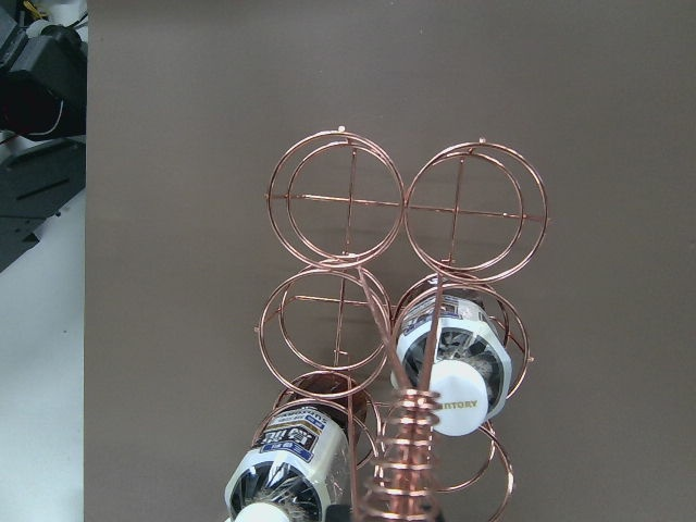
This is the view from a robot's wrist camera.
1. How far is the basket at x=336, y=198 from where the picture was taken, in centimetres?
Close to 46.5 cm.
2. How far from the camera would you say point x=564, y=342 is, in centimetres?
Looks like 45.5 cm.
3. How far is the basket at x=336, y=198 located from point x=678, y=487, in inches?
Best guess: 15.9 in.
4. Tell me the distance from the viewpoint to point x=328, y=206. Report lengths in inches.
It's roughly 18.4 in from the lens.
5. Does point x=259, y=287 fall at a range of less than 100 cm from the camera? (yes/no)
yes
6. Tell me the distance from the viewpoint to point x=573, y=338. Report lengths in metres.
Somewhere near 0.454 m.
